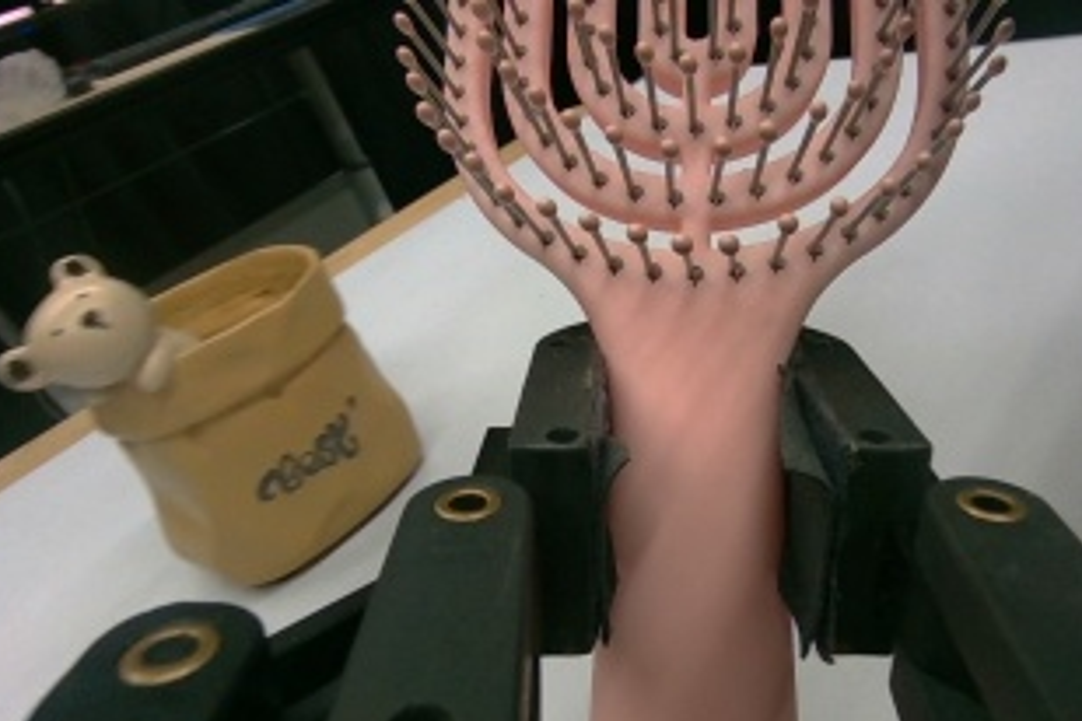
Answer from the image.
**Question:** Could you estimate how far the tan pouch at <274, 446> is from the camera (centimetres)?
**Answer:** Roughly 21.6 centimetres from the viewpoint.

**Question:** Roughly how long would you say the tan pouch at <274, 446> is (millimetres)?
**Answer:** Roughly 98 millimetres at its longest.

